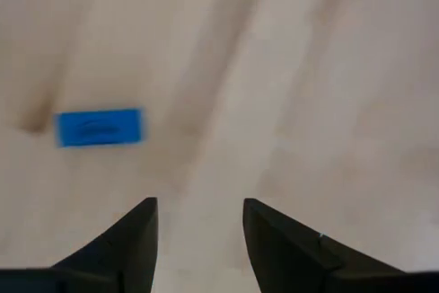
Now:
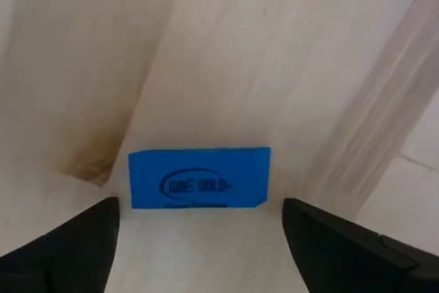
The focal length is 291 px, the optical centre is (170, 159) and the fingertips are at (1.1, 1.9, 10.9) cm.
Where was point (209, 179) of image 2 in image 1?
[106, 126]
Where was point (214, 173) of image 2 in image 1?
[108, 123]
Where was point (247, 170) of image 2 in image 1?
[127, 121]
